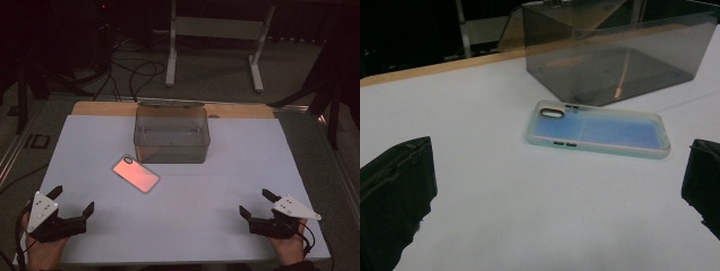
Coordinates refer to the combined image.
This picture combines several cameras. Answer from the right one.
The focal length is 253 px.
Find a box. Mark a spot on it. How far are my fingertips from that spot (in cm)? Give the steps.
Where the fingertips would meet: pixel (556, 155), depth ≈ 11.4 cm
Box: pixel (620, 47), depth ≈ 28.4 cm
Forward = object depth - fingertip depth = 28.4 - 11.4 = 17.0 cm
Right of the fingertips ≈ 8.7 cm
Down from the fingertips ≈ -10.9 cm
Distance = sqrt(forward^2 + right^2 + down^2) = sqrt(17.0^2 + 8.7^2 + (-10.9)^2) = 22.0 cm
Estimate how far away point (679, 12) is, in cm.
38.3
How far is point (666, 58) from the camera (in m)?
0.327
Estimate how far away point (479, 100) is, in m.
0.348
